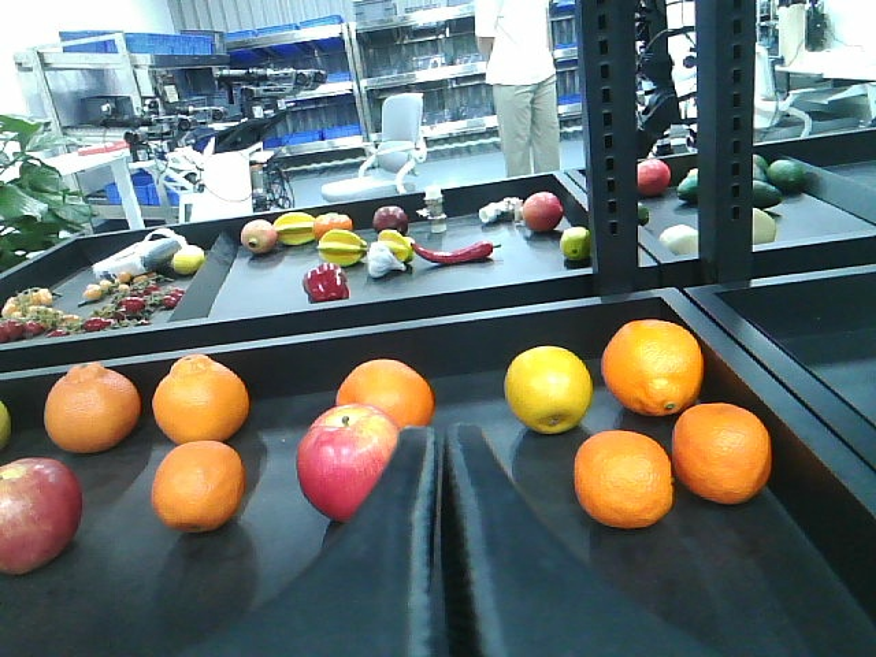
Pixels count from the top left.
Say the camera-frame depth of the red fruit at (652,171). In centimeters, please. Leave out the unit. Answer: 145.7
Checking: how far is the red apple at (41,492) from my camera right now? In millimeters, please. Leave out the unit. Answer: 566
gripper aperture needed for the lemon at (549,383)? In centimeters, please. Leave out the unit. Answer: 8.1
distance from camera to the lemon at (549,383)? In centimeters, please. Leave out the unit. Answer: 62.9
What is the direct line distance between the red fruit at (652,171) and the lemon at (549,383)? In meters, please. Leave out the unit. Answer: 0.974
